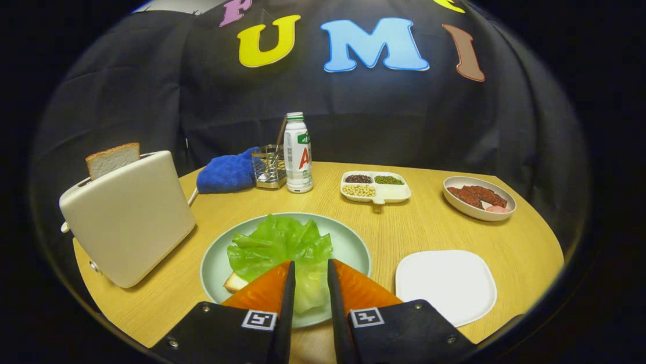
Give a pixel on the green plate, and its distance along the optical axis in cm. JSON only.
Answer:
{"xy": [352, 245], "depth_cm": 23.1}

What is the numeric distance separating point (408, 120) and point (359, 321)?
632 millimetres

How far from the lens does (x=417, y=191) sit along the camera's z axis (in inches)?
16.99

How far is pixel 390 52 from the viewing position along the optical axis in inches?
17.78

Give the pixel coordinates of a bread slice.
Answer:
(112, 159)

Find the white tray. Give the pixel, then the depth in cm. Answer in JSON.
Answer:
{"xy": [446, 285], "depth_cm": 15.4}

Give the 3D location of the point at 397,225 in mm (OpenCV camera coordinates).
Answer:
(128, 84, 300)

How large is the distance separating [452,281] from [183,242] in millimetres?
407

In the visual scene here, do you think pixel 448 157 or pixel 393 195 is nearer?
pixel 393 195

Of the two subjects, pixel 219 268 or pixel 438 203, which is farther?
pixel 438 203

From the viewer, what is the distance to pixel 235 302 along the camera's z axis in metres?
0.075

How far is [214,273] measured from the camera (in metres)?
0.170

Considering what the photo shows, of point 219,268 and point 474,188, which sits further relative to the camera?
point 474,188

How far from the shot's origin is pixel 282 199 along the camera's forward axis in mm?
422

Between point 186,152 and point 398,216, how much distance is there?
3.813ft

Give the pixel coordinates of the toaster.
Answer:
[129,218]

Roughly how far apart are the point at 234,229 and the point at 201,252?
0.080m

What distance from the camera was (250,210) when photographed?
36.9cm

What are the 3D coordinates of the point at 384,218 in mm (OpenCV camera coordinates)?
(112, 75, 325)

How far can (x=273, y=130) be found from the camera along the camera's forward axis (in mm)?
708

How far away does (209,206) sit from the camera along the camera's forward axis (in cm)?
38.3
